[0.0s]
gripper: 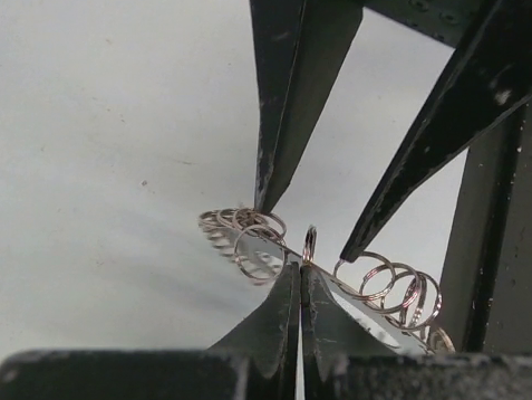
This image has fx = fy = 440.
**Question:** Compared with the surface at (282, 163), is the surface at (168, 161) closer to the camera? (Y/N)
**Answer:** N.

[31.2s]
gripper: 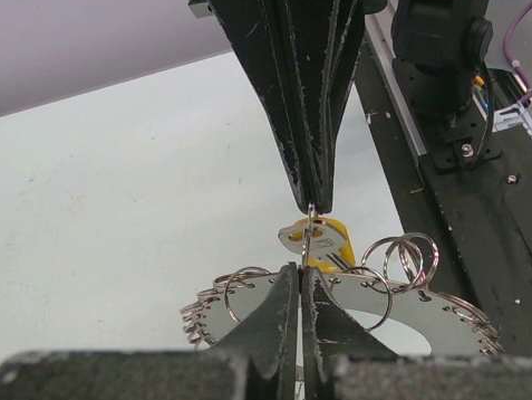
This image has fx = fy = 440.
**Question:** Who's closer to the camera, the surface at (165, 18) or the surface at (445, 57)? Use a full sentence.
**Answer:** Out of the surface at (165, 18) and the surface at (445, 57), closest to the camera is the surface at (445, 57).

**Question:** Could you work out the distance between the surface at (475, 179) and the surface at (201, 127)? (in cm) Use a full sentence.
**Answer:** Measured in 3D, the distance from the surface at (475, 179) to the surface at (201, 127) is 36.1 cm.

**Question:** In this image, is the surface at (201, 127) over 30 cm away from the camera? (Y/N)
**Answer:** Y.

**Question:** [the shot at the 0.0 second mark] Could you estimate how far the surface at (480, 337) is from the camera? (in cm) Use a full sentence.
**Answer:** The distance from the camera to the surface at (480, 337) is 31.9 cm.

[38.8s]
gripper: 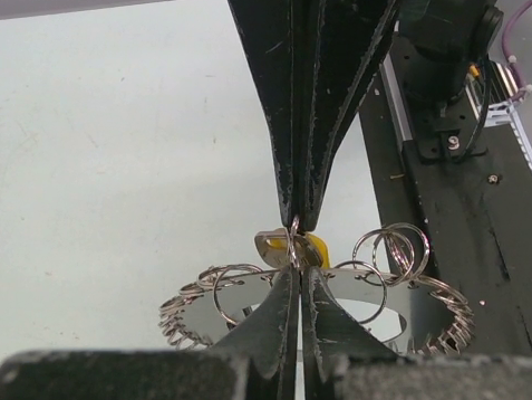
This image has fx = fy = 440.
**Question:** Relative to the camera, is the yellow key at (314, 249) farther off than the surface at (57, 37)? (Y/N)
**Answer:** N.

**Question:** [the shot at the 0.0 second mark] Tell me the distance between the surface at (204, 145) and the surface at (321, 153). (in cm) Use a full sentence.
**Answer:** The Euclidean distance from the surface at (204, 145) to the surface at (321, 153) measures 9.7 cm.

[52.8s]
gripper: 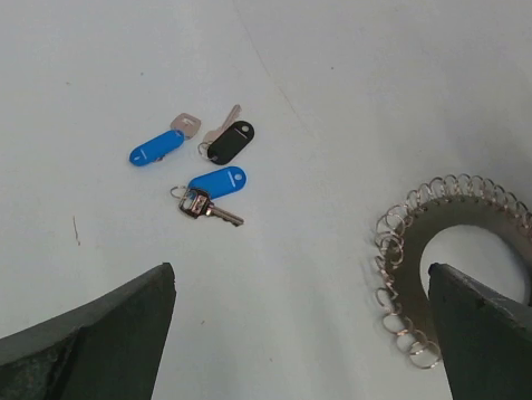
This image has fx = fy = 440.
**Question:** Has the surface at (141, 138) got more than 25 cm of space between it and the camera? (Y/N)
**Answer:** Y.

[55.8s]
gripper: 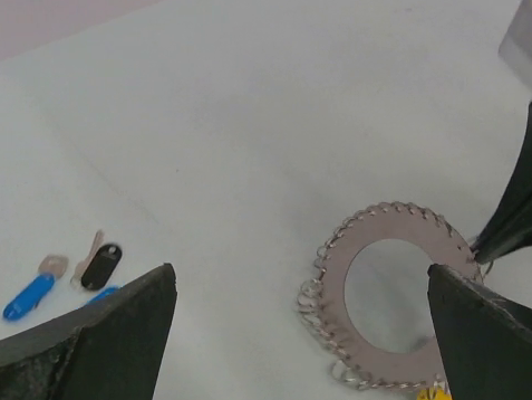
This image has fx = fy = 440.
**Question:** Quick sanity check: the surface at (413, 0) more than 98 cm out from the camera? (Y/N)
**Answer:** N.

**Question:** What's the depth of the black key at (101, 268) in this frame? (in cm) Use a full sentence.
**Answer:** The black key at (101, 268) sits 39.6 cm from the camera.

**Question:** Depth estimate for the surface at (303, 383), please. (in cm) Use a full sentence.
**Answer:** The surface at (303, 383) lies at roughly 33.5 cm from the camera.

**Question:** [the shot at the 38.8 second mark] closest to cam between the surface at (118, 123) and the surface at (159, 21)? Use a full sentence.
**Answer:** Comparing how far the surface at (118, 123) and the surface at (159, 21) are from the camera, the nearer is the surface at (118, 123).

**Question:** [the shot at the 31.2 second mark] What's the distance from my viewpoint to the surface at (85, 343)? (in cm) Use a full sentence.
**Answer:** The surface at (85, 343) lies at roughly 45.1 cm from the camera.

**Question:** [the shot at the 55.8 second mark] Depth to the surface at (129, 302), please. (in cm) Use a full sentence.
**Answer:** Seen from the camera, the surface at (129, 302) lies at a depth of 11.3 cm.

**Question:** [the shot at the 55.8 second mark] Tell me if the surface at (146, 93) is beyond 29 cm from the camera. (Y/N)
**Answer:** Y.

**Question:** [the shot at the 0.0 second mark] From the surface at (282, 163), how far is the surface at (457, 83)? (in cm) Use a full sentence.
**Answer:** Going straight from the surface at (282, 163) to the surface at (457, 83) covers 6.2 cm.

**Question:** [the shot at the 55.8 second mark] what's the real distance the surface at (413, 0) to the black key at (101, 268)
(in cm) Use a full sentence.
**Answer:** In the real scene, the surface at (413, 0) and the black key at (101, 268) are separated by 59.8 cm, point to point.

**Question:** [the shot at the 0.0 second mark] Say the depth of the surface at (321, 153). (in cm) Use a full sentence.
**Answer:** The surface at (321, 153) lies at roughly 36.3 cm from the camera.

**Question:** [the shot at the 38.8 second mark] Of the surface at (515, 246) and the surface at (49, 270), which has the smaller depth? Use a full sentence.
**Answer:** Of the surface at (515, 246) and the surface at (49, 270), the shallower in depth is the surface at (515, 246).

